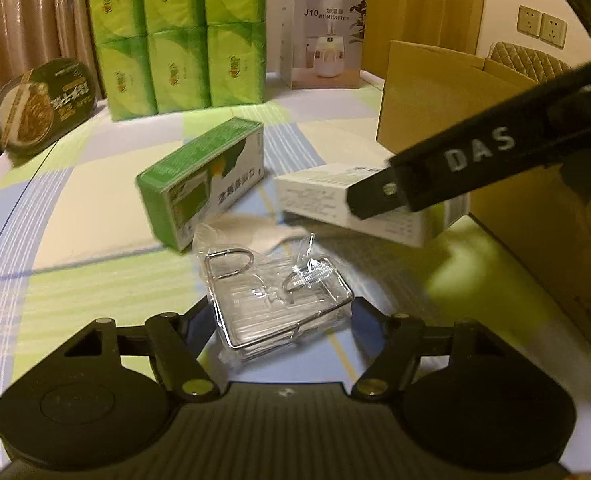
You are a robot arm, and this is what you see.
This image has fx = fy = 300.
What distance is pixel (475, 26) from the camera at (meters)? 0.626 m
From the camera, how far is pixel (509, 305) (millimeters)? 178 mm
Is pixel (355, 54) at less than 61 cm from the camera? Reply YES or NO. YES
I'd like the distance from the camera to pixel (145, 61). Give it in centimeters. 32.2 cm
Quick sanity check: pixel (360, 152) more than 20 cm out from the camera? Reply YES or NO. YES
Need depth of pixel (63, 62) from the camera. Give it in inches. 11.9 in
